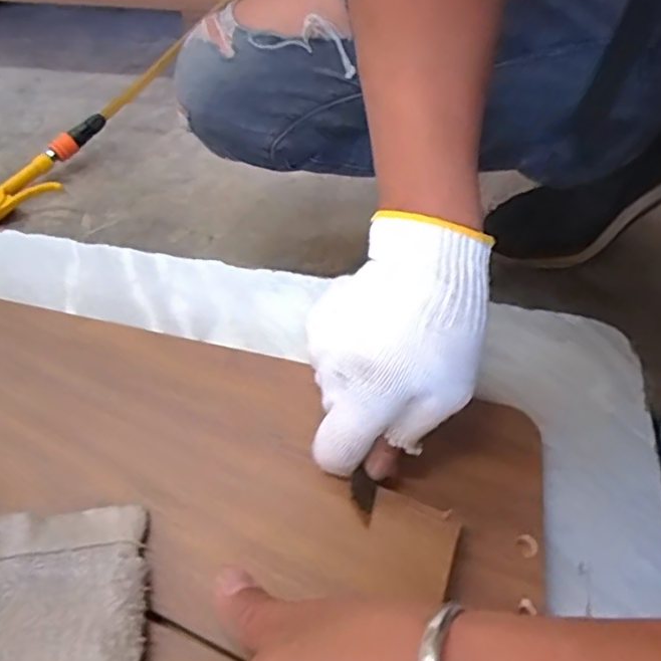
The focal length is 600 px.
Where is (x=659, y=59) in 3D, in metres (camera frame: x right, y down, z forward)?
(0.202, -0.168, 0.382)

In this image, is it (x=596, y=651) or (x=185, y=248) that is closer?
(x=596, y=651)

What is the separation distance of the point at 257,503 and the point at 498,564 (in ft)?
0.414

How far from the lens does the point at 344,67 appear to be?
16.86 inches

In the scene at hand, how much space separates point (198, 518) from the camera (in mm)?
314

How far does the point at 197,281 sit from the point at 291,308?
7.7cm

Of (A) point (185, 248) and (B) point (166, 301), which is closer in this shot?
(B) point (166, 301)

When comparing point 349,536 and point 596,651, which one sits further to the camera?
point 349,536

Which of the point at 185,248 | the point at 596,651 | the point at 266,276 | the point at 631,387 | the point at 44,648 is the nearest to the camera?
the point at 596,651

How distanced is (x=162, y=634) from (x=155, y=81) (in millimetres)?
656

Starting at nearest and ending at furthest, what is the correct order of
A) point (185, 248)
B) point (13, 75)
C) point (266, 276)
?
point (266, 276), point (185, 248), point (13, 75)

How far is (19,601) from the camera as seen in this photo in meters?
0.273

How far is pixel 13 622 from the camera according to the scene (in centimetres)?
26.9

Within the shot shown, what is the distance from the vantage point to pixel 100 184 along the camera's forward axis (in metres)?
0.686

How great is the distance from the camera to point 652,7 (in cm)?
36.5

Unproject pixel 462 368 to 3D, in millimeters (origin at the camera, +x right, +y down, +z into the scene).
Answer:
(64, 18, 312)

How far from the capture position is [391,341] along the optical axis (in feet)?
1.001

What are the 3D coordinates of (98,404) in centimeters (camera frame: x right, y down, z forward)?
(-14.4, 4.6, 36.7)

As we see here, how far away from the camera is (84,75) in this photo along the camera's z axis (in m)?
0.821

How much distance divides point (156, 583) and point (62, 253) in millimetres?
279

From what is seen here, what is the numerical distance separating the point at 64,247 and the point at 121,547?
10.62 inches

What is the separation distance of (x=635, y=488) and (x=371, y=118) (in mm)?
262

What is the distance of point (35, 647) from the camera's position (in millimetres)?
264
